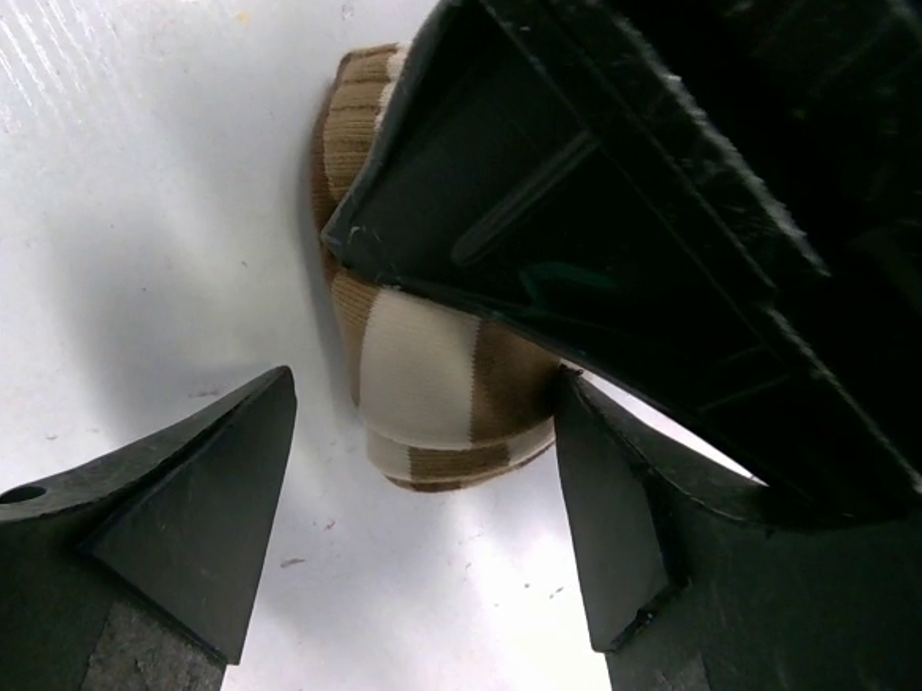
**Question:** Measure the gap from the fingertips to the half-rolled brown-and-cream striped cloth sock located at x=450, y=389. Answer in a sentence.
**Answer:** Measured at the fingertips, my distance to the half-rolled brown-and-cream striped cloth sock located at x=450, y=389 is 0.024 m.

